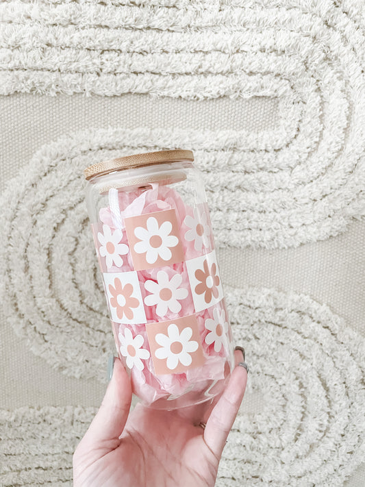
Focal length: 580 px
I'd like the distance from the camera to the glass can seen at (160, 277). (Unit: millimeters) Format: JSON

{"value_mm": 339}

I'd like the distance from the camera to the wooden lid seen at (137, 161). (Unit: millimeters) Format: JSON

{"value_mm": 333}

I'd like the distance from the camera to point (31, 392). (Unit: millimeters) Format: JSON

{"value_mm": 496}

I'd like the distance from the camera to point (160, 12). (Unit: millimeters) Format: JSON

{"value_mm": 445}

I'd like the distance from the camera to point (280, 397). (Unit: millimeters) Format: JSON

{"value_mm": 490}

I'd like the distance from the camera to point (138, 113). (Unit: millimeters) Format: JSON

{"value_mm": 459}

